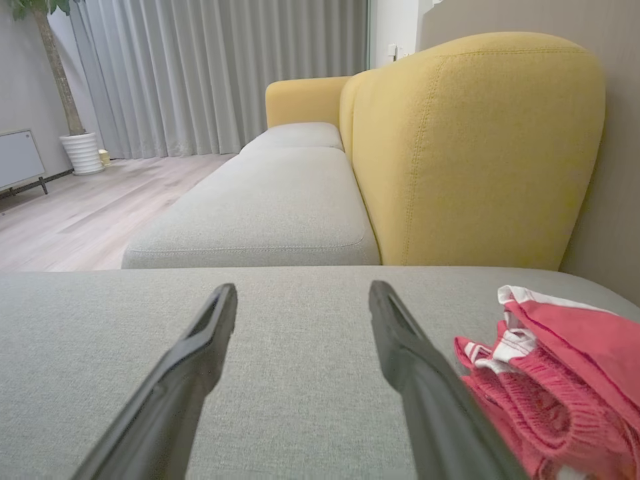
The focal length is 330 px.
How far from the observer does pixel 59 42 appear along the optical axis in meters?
3.08

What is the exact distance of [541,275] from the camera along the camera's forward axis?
0.48m

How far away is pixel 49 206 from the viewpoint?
219.9cm

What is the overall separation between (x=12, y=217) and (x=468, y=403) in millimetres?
2836

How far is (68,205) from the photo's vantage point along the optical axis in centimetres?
221.0

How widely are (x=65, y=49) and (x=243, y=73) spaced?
1.77 meters

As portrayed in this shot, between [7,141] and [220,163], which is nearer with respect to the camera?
[7,141]

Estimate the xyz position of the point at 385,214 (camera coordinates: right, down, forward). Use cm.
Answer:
(13.2, -5.2, 68.9)

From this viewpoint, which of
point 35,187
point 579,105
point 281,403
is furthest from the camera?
point 35,187

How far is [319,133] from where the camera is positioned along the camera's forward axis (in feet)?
7.06

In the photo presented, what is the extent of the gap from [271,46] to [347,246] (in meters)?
3.48

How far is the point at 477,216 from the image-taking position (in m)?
0.56

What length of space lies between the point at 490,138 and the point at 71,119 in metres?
3.79

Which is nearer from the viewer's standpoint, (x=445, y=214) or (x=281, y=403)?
(x=281, y=403)

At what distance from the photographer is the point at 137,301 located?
0.41 metres

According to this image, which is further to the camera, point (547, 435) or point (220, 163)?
point (220, 163)

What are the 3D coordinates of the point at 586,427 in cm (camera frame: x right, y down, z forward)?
(13.9, 9.7, 16.6)

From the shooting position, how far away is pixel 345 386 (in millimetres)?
275

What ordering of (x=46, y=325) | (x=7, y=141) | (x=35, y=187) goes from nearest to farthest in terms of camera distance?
(x=46, y=325) → (x=7, y=141) → (x=35, y=187)

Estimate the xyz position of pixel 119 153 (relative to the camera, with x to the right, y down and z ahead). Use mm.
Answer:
(-2414, -1053, 3870)

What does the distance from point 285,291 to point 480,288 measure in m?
0.25

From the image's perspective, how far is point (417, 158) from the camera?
55.1 centimetres

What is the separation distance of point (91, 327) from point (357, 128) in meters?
1.18
